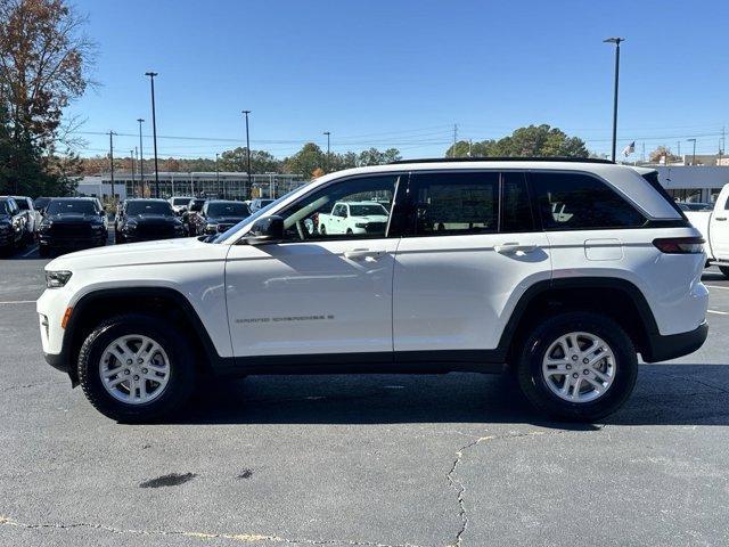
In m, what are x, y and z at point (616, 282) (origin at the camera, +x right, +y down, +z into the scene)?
(1.87, 0.06, 4.68)

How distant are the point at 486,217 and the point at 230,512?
2.77m

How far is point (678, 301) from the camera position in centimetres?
475

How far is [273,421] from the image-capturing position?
16.3 feet

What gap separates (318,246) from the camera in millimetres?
4703

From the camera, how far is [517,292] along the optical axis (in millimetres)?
4695

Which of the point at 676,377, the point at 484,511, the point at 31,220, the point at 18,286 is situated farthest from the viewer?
the point at 31,220

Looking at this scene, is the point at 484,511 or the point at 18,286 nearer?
the point at 484,511

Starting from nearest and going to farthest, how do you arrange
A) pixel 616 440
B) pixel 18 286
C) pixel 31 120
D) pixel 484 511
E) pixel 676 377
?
pixel 484 511 < pixel 616 440 < pixel 676 377 < pixel 18 286 < pixel 31 120

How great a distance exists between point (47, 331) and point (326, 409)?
2.28 meters

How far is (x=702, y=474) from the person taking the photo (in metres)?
3.97

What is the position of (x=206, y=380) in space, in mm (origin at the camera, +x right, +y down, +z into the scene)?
(-1496, 1010, 5977)

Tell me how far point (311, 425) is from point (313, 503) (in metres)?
1.27

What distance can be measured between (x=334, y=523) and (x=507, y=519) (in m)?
0.94

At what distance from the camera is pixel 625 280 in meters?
4.67

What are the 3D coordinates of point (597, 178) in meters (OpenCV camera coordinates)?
(1.79, -0.73, 4.85)

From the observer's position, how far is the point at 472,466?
4.10 meters

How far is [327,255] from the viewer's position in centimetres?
468

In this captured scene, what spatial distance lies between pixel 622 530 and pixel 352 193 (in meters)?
2.92

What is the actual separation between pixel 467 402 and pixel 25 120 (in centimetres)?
4158

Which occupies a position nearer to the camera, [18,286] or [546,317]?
[546,317]

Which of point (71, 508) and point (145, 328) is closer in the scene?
point (71, 508)

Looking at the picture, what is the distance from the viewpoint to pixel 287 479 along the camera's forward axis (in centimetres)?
393
